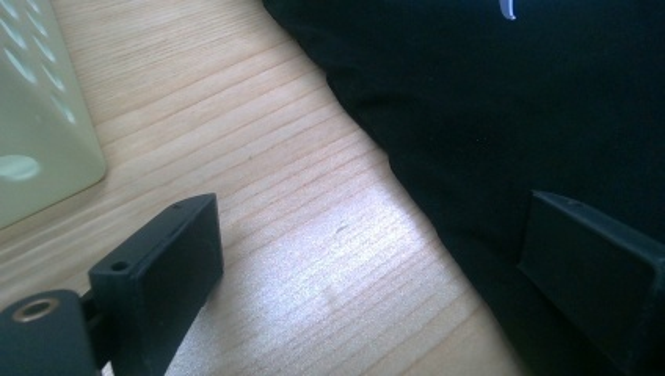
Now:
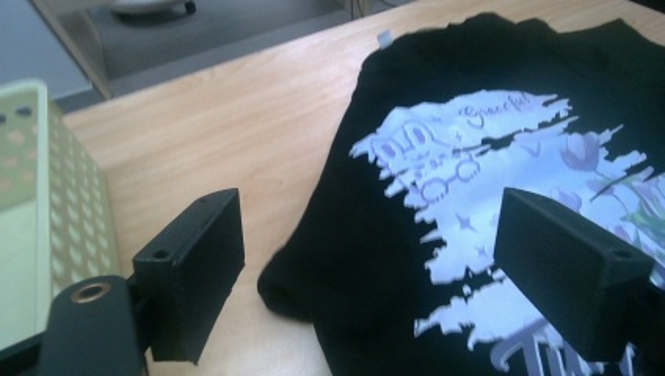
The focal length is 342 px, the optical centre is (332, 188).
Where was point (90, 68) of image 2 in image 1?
out of view
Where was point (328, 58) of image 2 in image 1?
out of view
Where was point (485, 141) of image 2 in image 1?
out of view
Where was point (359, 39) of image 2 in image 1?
out of view
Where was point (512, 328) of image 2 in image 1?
out of view
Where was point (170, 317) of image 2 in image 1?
on the gripper
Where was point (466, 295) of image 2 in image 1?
out of view
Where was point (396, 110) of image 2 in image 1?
out of view
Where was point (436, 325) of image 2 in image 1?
out of view
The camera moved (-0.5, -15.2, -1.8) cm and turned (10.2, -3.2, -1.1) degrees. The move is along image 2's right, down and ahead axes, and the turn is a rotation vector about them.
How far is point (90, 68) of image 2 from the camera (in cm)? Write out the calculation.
Same point in image 1: out of view, so can't triangulate
Estimated depth: about 119.6 cm
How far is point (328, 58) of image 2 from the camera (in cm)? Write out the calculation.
Same point in image 1: out of view, so can't triangulate
Estimated depth: about 37.0 cm
